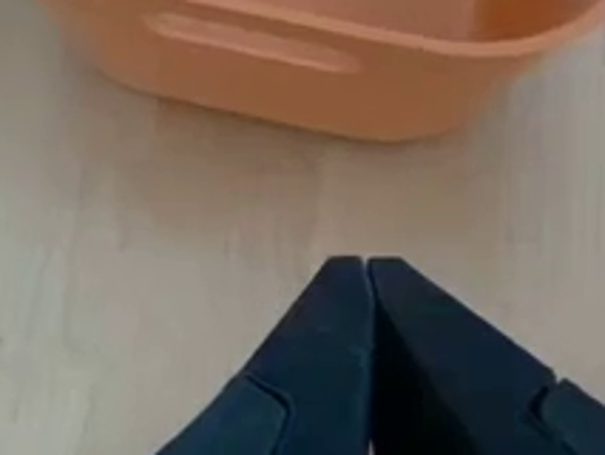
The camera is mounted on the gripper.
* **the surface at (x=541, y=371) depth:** 78 mm
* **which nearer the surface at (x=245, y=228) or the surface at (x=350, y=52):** the surface at (x=350, y=52)
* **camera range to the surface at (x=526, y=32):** 228 mm
